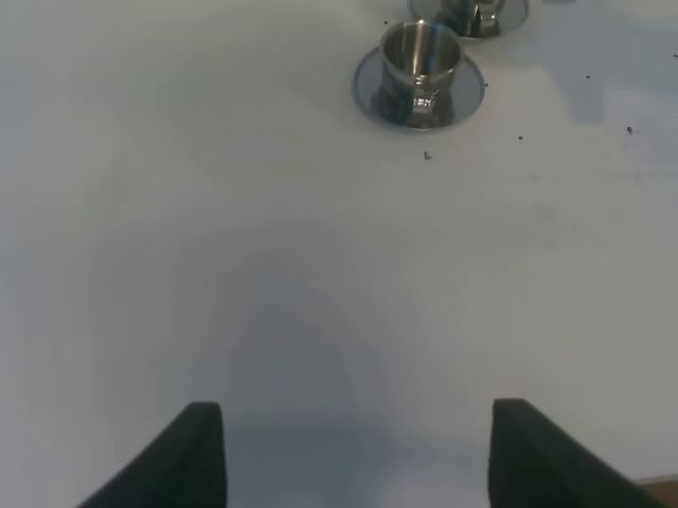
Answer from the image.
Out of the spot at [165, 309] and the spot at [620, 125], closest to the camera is the spot at [165, 309].
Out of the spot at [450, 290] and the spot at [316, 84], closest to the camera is the spot at [450, 290].
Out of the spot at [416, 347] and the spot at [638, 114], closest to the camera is the spot at [416, 347].
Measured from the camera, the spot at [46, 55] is 49 cm away.
